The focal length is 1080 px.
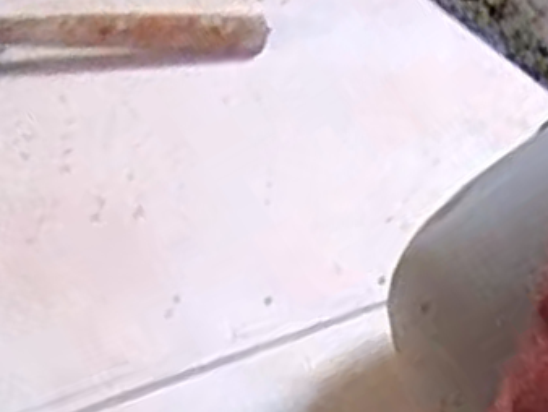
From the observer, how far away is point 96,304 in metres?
0.629

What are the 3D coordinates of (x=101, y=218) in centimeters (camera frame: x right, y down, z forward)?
(-11.2, 0.8, 70.8)

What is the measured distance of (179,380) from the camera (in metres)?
0.590

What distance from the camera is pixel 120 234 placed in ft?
2.275

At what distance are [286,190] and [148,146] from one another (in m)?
0.104

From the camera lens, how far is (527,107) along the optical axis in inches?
31.26

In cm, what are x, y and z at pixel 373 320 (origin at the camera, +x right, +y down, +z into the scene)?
(5.7, 6.5, 61.7)

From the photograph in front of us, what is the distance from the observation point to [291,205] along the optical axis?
71.9 cm

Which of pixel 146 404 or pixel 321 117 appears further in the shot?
pixel 321 117

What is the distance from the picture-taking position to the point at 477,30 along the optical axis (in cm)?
95.9

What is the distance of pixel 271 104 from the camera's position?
81.2 centimetres

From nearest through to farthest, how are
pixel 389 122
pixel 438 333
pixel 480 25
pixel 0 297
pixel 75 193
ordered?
pixel 438 333 → pixel 0 297 → pixel 75 193 → pixel 389 122 → pixel 480 25

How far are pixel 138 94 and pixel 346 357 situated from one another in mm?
310

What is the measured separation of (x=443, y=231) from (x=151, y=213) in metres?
0.249

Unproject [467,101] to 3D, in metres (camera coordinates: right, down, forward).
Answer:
(0.146, -0.079, 0.814)

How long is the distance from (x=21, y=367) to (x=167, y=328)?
3.24 inches

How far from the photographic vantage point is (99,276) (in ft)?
2.139

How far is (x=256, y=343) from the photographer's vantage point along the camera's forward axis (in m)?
0.609

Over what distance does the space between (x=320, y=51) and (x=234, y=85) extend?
3.25 inches

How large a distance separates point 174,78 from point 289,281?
255 mm

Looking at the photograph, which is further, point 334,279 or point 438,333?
point 334,279

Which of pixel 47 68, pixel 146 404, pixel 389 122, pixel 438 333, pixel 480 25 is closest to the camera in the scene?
pixel 438 333

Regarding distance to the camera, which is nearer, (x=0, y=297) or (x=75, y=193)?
(x=0, y=297)
